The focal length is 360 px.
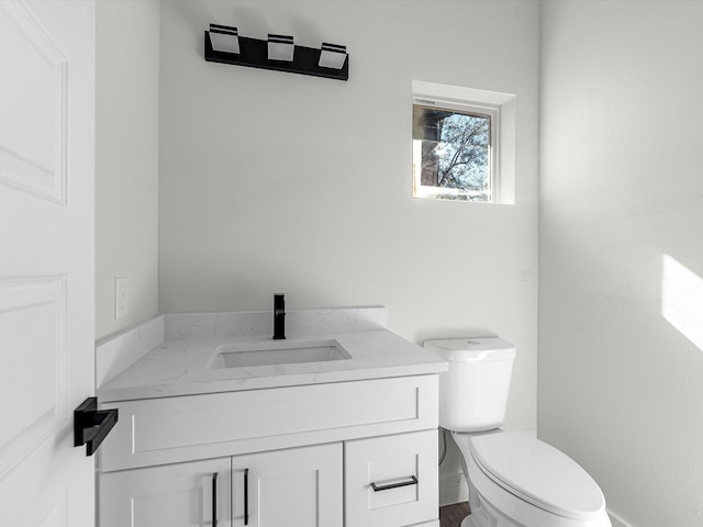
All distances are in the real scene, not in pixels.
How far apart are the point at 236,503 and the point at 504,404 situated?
1215mm

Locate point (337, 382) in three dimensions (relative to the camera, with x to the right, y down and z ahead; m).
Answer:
(-0.04, 0.34, 1.02)

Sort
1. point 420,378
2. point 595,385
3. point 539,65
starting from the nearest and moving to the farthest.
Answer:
point 420,378 → point 595,385 → point 539,65

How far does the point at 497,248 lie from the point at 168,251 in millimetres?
1516

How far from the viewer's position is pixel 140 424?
0.89m

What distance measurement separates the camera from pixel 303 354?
4.56ft

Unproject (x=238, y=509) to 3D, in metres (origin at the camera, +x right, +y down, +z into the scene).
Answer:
(-0.29, 0.64, 0.94)

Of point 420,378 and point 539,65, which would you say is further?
point 539,65

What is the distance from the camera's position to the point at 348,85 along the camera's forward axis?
1.62m

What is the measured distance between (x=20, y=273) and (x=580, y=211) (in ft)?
6.32

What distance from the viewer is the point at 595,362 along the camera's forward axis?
161 centimetres

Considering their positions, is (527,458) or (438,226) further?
(438,226)

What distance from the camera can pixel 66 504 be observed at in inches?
20.9

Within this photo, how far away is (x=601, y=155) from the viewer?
158cm

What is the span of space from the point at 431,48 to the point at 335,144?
685mm

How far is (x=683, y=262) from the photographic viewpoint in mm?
1259

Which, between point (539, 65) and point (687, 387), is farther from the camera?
point (539, 65)

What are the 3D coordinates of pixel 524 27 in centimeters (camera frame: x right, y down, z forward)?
(90, -123, 189)

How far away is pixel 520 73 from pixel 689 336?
4.68 ft

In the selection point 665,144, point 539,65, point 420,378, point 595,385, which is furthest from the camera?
point 539,65

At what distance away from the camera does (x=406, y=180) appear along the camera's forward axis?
5.57ft

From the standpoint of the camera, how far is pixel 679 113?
4.17ft

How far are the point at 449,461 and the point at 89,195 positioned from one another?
180 cm
